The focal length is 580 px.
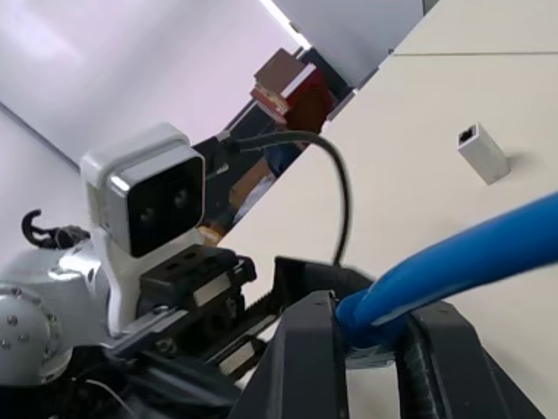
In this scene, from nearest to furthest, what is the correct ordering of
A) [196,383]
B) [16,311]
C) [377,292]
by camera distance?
1. [377,292]
2. [196,383]
3. [16,311]

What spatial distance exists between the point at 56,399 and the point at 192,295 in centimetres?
15.7

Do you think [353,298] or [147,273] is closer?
[353,298]

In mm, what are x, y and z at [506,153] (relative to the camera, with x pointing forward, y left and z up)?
(404, -160, 39)

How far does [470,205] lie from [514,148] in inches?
2.05

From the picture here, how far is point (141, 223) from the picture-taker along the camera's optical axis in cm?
23.1

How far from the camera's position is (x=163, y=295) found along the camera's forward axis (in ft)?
0.781

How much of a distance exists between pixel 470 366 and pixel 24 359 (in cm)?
29.8

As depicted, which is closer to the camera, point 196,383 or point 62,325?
point 196,383

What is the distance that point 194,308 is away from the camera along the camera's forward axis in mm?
238

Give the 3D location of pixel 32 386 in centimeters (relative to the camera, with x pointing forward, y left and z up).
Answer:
(32.2, 13.8, -9.9)

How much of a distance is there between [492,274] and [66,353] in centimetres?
30.8

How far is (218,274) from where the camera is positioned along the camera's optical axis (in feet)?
0.821

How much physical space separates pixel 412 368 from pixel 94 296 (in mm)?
253

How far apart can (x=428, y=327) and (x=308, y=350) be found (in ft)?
0.056

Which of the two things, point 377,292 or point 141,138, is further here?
point 141,138

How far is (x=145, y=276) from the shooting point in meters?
0.245

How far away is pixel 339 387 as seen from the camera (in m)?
0.067

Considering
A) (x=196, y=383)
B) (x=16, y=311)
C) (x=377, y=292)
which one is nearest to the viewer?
(x=377, y=292)

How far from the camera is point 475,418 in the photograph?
0.063 meters

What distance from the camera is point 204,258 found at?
0.845 ft

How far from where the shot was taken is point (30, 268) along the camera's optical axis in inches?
12.20

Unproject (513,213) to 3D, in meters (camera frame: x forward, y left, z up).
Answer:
(0.061, -0.025, 0.000)
